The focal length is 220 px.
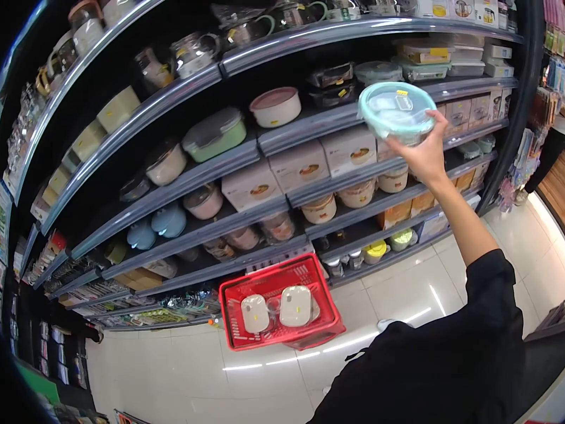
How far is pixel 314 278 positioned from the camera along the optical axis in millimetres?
1024

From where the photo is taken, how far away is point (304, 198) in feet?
2.45

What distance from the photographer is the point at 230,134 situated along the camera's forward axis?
1.816 ft

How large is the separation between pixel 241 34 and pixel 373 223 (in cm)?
117.3

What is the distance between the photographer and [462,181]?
3.010ft

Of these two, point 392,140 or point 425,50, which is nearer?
point 392,140

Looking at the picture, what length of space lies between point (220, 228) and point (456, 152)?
116.8 cm

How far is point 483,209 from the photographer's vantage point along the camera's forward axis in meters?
1.11

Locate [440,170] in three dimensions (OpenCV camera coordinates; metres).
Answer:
(0.276, -0.071, 0.304)

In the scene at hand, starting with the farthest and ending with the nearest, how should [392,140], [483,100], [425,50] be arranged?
[483,100]
[425,50]
[392,140]

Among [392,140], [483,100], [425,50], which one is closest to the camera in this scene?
[392,140]

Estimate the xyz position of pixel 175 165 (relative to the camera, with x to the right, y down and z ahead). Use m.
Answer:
(-0.325, -0.134, 0.586)

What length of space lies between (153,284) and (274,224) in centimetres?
92.3

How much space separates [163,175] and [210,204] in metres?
0.23

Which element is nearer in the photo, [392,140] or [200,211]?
[392,140]

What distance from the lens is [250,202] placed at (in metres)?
0.74

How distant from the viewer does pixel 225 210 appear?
80.2cm

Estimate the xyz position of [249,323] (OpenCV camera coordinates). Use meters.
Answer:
(-0.169, 0.535, 0.941)

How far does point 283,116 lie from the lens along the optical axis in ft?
1.79

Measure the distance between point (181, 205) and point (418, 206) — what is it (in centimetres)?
113.2

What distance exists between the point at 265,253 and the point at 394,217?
0.67 metres

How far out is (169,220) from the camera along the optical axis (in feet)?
2.57
